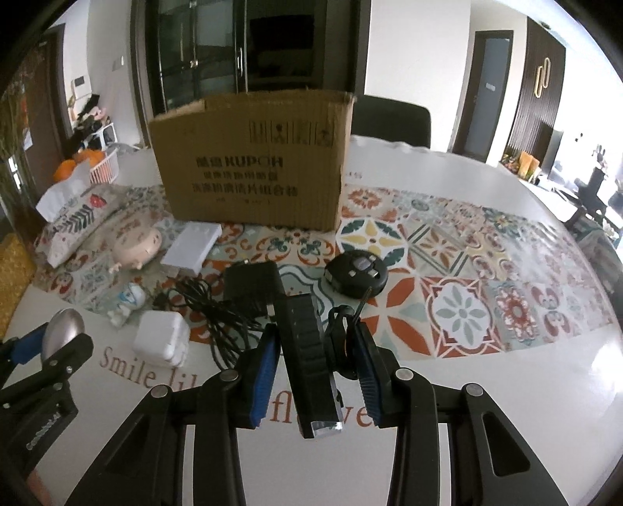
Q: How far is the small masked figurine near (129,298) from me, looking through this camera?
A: About 0.186m.
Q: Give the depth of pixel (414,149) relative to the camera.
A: About 0.552m.
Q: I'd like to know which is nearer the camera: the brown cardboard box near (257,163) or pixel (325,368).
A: Pixel (325,368).
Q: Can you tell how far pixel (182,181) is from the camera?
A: About 0.253m.
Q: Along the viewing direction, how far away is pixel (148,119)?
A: About 1.196m.
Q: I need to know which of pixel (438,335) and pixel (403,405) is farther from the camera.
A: Pixel (438,335).
